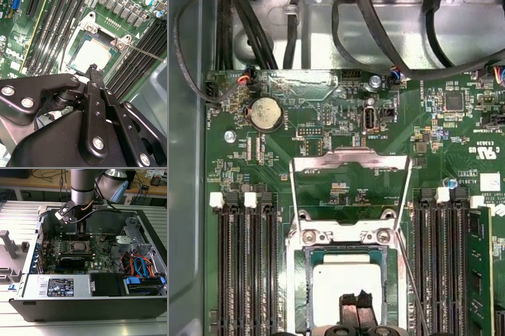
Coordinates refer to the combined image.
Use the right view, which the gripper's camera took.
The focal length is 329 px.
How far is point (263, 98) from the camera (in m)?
0.21
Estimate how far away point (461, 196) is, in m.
0.20
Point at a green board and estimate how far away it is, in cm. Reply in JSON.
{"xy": [464, 157], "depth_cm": 21.2}
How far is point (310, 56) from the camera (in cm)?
22.9
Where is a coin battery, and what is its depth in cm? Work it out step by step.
Pixel: (266, 116)
Endpoints: (252, 100), (278, 126)
Span in the image = sqrt((278 - 252)^2 + (126 - 100)^2) = 37 px
Physical span: about 2.3 cm
Depth = focal length * physical span / span in the image = 329 * 2.3 / 37 = 20.5 cm
